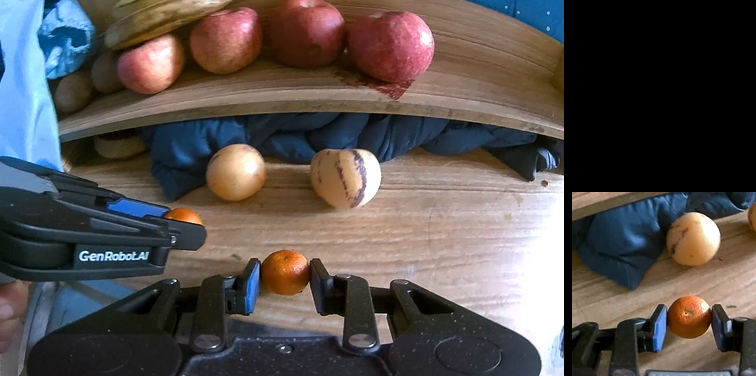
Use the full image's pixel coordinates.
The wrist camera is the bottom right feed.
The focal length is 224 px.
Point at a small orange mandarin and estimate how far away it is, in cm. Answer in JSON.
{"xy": [687, 312], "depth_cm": 13.5}
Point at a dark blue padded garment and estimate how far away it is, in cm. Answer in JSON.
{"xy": [626, 240], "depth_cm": 17.6}
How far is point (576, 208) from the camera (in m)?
0.14
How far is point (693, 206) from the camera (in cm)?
21.1
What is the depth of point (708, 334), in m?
0.18
